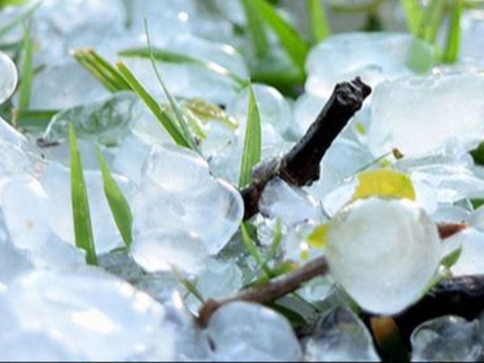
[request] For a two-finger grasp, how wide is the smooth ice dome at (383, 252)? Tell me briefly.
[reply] About 1.6 centimetres.
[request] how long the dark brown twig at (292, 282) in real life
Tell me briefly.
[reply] It comes to about 4.2 centimetres.
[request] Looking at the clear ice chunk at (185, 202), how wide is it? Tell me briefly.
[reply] Approximately 1.8 centimetres.
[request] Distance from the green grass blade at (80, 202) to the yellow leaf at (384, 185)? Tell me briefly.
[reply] roughly 5.0 centimetres
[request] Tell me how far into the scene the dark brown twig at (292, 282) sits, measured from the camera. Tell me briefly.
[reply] That's 25.7 centimetres.
